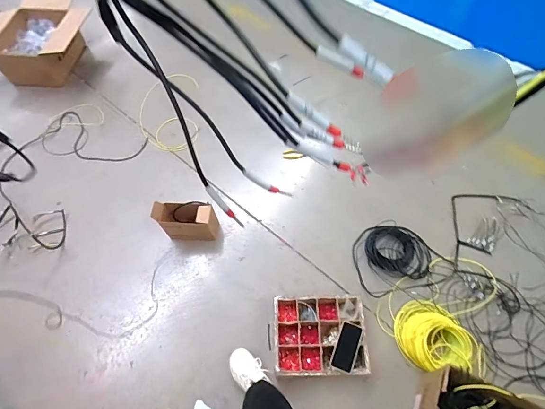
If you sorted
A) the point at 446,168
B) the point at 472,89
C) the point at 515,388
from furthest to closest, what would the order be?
1. the point at 446,168
2. the point at 472,89
3. the point at 515,388

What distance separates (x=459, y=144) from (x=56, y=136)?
201.8 cm

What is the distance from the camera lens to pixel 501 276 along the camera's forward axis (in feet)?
4.516

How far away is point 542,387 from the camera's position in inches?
46.91

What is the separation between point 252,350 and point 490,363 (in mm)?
856

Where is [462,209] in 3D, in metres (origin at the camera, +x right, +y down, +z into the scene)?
(0.824, 0.022, 1.496)

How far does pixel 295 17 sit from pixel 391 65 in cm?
60.6

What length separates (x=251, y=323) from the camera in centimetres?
133.5

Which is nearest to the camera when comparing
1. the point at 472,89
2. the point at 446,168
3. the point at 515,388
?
the point at 515,388

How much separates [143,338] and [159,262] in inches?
12.42

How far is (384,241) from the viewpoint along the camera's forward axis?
1.447 meters

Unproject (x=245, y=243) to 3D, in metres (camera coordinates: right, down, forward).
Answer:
(-0.115, 0.167, 1.452)

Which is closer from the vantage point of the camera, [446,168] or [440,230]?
[440,230]

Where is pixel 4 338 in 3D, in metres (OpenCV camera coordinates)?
(-1.045, 0.523, 1.337)

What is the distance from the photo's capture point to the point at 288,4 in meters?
2.009

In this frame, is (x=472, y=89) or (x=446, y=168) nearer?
(x=472, y=89)

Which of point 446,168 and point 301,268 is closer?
point 301,268

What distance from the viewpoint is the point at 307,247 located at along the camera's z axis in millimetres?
1526

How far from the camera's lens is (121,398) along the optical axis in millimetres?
1226

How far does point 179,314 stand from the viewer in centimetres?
135.6

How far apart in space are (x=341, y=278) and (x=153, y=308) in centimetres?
77.5

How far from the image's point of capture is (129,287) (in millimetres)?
1460

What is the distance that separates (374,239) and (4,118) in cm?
225.3
